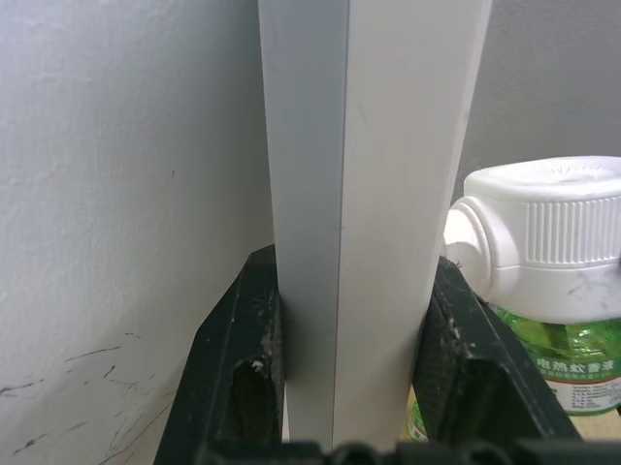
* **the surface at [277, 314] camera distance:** 6.7 cm
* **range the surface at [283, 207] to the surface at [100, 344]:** 5.9 cm
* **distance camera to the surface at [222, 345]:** 6.0 cm
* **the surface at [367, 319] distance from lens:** 6.5 cm
